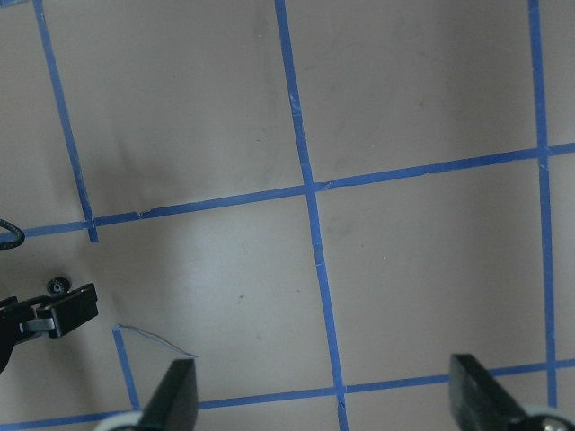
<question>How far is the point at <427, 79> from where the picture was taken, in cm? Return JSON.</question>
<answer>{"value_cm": 41.4}</answer>
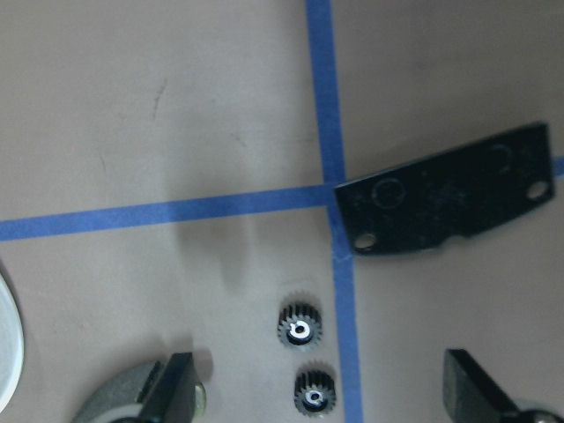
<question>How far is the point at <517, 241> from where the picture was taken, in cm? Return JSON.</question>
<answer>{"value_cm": 19.5}</answer>
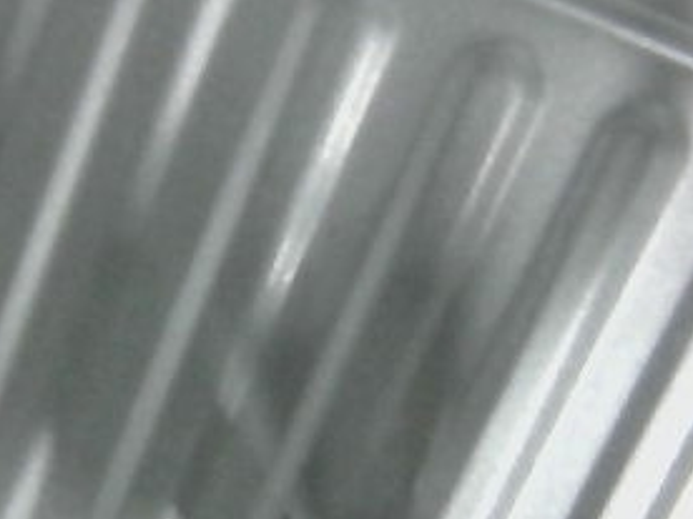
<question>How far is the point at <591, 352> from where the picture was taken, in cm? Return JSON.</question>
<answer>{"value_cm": 15.4}</answer>
